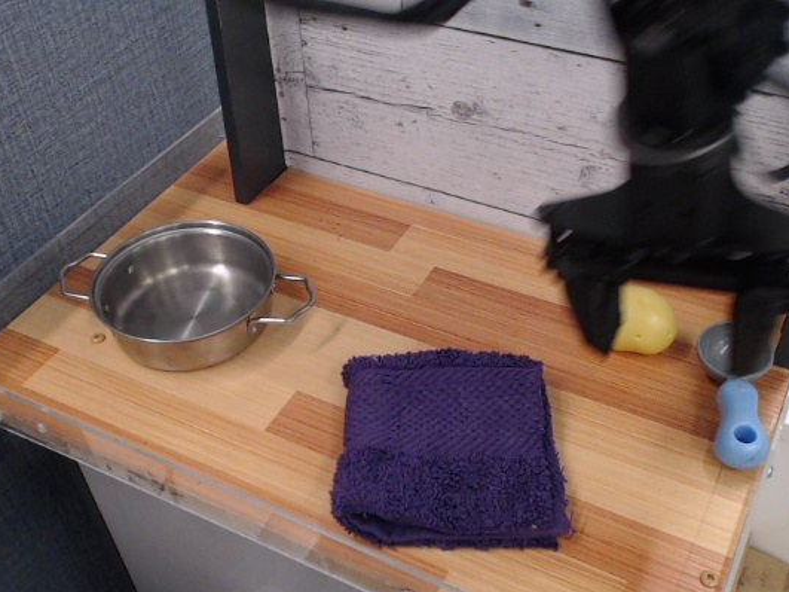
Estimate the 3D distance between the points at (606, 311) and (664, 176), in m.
0.080
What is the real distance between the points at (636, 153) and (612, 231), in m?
0.047
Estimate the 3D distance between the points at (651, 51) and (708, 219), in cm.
6.7
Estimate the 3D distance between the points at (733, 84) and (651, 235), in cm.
6.7
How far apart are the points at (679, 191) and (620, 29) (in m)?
0.059
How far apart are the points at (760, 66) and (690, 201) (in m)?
0.048
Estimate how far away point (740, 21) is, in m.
0.254
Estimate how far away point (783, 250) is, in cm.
31.2
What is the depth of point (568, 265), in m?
0.348
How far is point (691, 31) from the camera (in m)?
0.266
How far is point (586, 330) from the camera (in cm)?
37.3
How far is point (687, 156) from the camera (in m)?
0.283
